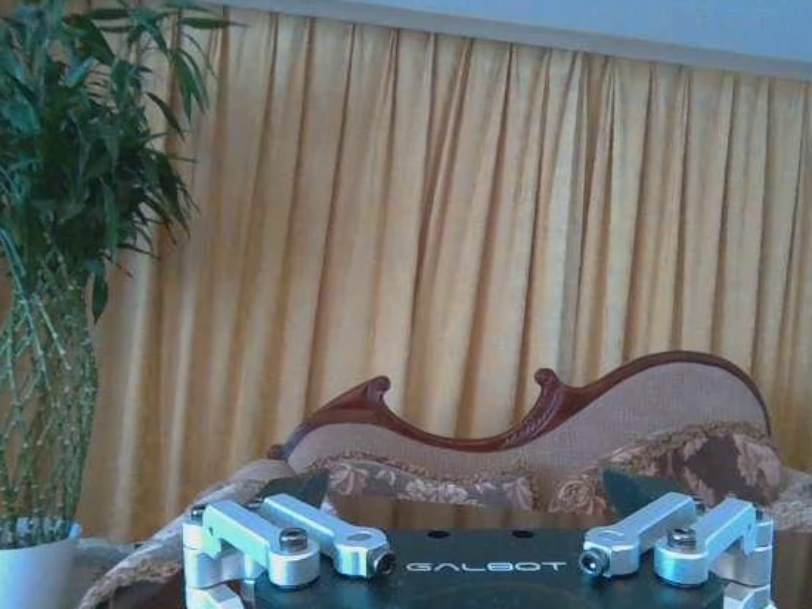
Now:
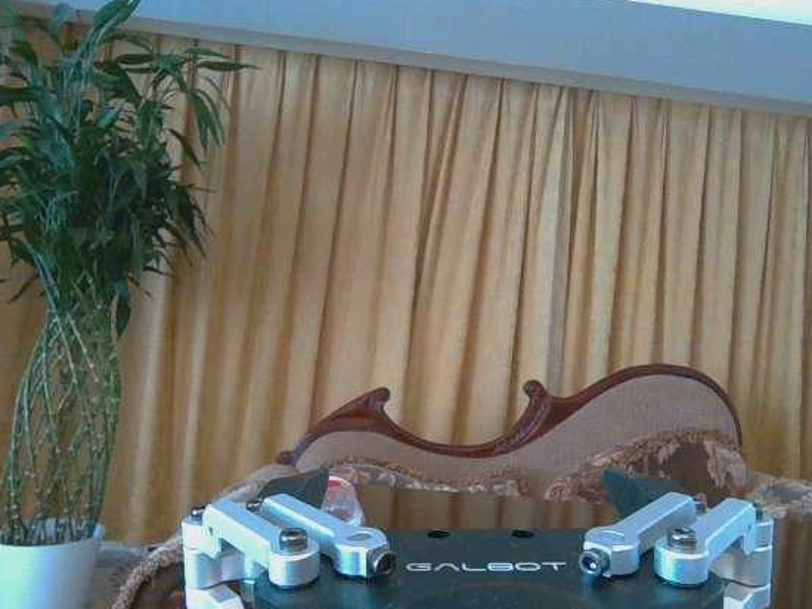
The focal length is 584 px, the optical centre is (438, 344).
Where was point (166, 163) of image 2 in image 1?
[144, 130]
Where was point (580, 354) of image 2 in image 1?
[594, 340]
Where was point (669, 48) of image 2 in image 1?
[696, 4]
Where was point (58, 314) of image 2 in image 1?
[25, 295]
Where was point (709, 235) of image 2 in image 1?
[732, 213]
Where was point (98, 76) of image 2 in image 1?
[66, 31]
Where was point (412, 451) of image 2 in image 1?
[414, 445]
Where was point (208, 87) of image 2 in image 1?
[192, 49]
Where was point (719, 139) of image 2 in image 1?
[744, 110]
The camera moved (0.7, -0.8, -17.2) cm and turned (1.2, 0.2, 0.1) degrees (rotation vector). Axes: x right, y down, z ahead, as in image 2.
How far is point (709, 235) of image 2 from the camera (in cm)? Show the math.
Match in image 1: (732, 213)
Lens distortion: small
With the camera's turn undone = (732, 213) rotated by (-1.2, -0.2, -0.1) degrees = (728, 225)
Shift in x = 728 - 709 = 19 px
Pixels from centre = 728 - 438 = 290 px
Depth = (focal length * move right - pixels from centre * move ahead) / shift = (584 * 0.7 - 290 * (-17.2)) / 19 = (408.8 - (-4988)) / 19 = 5396.8 / 19 = 284.0 cm
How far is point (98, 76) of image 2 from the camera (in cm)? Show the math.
Match in image 1: (66, 31)
Lens distortion: small
With the camera's turn undone = (66, 31) rotated by (-1.2, -0.2, -0.1) degrees = (67, 47)
Shift in x = 67 - 98 = -31 px
Pixels from centre = 67 - 438 = -371 px
Depth = (focal length * move right - pixels from centre * move ahead) / shift = (584 * 0.7 - (-371) * (-17.2)) / (-31) = (408.8 - 6381.2) / (-31) = -5972.4 / (-31) = 192.7 cm
